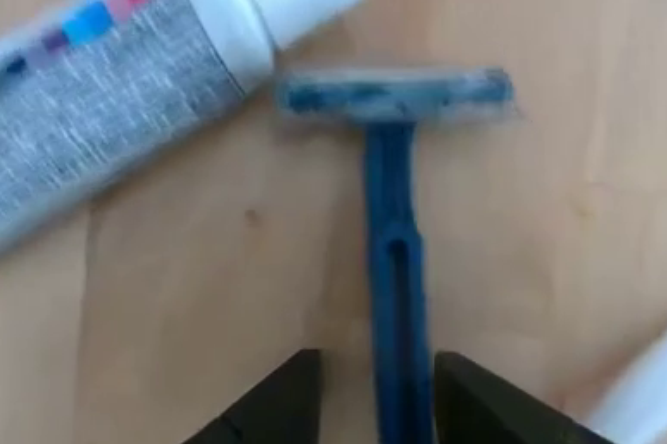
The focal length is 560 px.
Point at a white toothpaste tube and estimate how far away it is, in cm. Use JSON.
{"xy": [2, 135], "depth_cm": 9.3}
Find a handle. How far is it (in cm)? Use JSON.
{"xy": [400, 348], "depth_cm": 10.2}
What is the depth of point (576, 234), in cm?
11.1
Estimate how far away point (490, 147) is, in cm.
10.9
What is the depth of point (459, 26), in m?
0.107
